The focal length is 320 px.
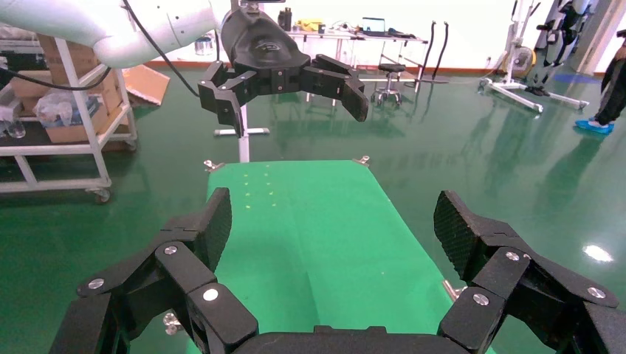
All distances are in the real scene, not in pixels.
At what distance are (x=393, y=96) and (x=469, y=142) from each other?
5.550ft

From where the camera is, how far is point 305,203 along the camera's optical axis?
3.659 feet

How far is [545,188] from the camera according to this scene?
3055mm

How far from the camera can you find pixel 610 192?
301.6cm

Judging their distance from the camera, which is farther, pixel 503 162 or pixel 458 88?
pixel 458 88

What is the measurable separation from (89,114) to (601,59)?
8349mm

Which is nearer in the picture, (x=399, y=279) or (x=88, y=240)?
(x=399, y=279)

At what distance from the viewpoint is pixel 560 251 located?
2.379 meters

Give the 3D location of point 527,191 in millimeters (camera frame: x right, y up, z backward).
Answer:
(2007, -103, -3021)

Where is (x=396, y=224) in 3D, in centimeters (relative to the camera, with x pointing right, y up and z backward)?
(25.5, -13.9, -101.4)

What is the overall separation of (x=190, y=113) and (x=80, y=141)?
6.443 feet

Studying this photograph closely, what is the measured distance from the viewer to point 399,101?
4984 mm

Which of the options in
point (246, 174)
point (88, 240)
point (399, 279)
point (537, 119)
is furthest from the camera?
point (537, 119)

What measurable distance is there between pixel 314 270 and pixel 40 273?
1.952 metres

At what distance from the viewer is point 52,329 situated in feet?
5.269

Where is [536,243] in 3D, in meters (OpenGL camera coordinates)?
(1.695, -0.480, -2.446)

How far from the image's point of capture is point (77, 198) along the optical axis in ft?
8.273

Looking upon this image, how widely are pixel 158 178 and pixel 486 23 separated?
19.018 ft

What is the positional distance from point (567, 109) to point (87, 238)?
20.158 ft

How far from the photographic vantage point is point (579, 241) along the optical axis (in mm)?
2460

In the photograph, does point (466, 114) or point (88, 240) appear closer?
point (88, 240)

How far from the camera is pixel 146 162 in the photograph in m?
3.036

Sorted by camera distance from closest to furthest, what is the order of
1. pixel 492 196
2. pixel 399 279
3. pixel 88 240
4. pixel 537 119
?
pixel 399 279 → pixel 88 240 → pixel 492 196 → pixel 537 119
